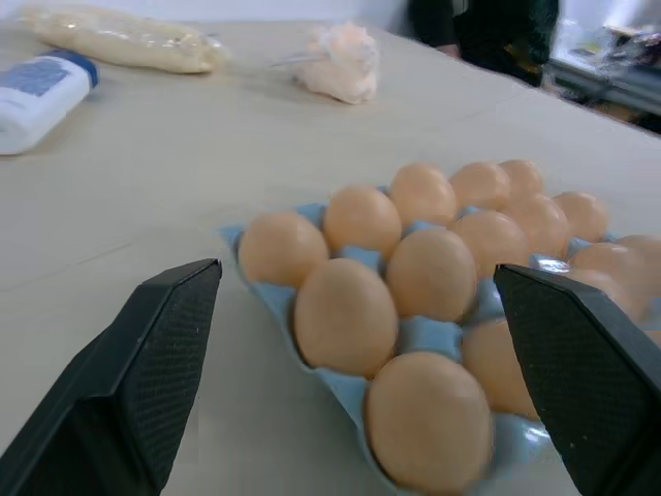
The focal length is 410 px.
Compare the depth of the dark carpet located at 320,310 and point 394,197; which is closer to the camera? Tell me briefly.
I don't see the dark carpet anywhere in the frame.
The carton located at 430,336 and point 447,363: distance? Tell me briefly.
Best guess: 1.9 cm.
